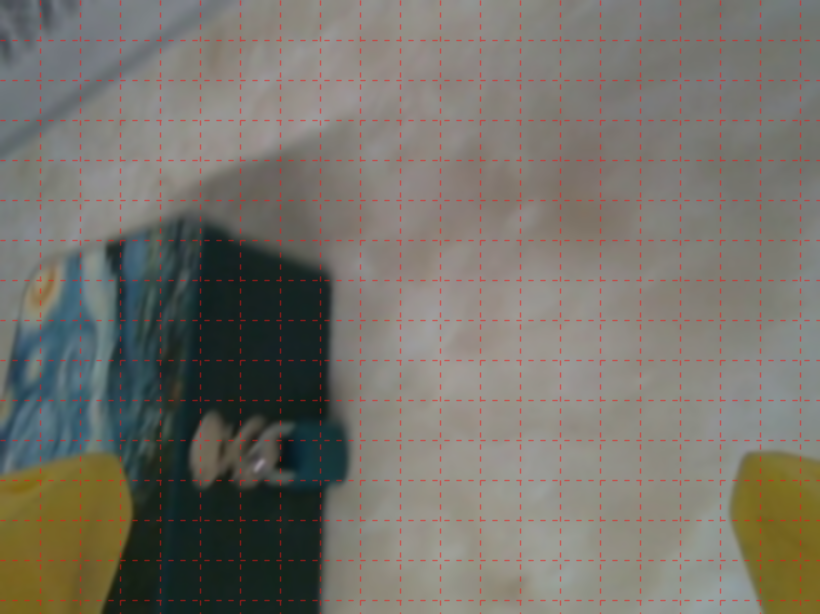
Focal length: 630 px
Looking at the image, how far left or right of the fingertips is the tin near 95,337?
Taken left-right from the claw, the tin near 95,337 is located 5.2 in to the left.
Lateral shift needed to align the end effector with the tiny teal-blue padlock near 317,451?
The off-center distance of the tiny teal-blue padlock near 317,451 from the gripper centerline is 1.7 in to the left.
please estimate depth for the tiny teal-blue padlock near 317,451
The distance from the camera to the tiny teal-blue padlock near 317,451 is 9.6 in.
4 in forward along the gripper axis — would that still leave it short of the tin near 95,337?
Yes.
